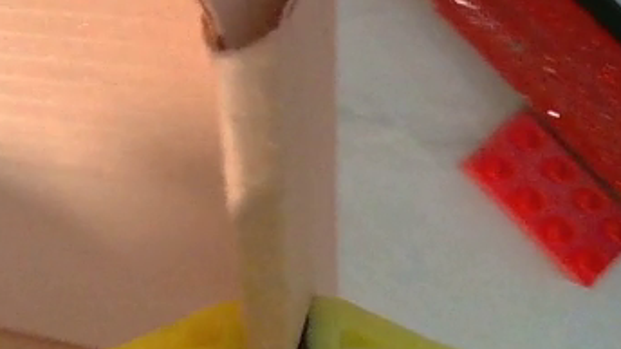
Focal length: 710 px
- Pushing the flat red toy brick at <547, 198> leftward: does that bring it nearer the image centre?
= yes
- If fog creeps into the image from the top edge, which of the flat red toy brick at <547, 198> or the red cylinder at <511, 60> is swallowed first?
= the red cylinder
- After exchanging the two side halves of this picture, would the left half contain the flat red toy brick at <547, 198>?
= yes
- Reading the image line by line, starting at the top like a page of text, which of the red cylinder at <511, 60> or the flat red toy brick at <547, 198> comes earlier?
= the red cylinder
